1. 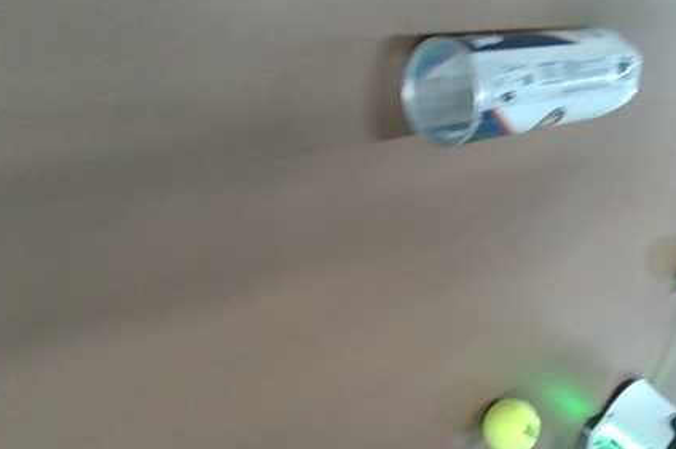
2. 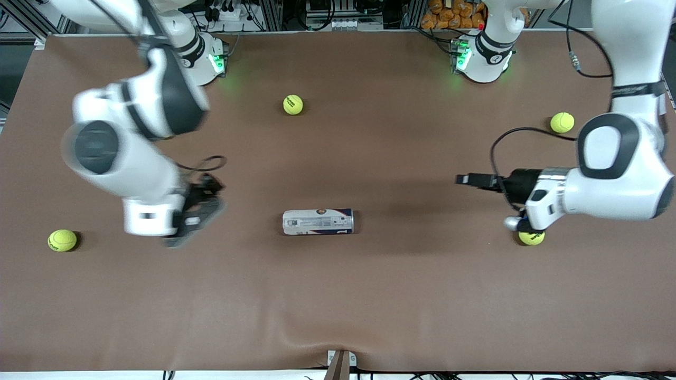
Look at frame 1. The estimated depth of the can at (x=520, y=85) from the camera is 42.5 cm.
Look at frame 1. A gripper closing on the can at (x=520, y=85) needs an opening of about 7.0 cm.
